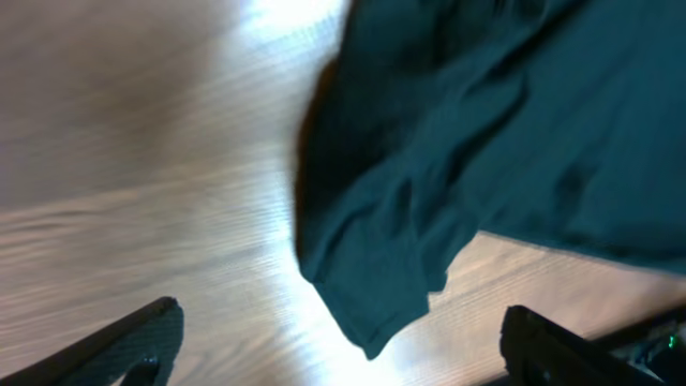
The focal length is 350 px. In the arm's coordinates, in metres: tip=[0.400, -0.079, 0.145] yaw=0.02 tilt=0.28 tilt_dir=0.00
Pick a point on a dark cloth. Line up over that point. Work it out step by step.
Dark cloth: at (498, 128)
Spot straight below the gripper: (279, 143)
Error right in the picture ≈ 0.166 m
Error up in the picture ≈ 0.001 m
Picture right, in the arm's axes = (cos(yaw), sin(yaw)) = (cos(0.02), sin(0.02)) = (1.000, 0.020)
Picture up, in the arm's axes = (-sin(yaw), cos(yaw)) = (-0.020, 1.000)
Move = error right * picture right + error up * picture up = 0.166 * (1.000, 0.020) + 0.001 * (-0.020, 1.000) = (0.166, 0.004) m
Target = tip + move = (0.400, -0.079) + (0.166, 0.004) = (0.566, -0.075) m
Distance to move = sqrt(0.166^2 + 0.004^2) = 0.166 m
Lined up before the move (within 0.02 m)? 0.166 >= 0.02, so no
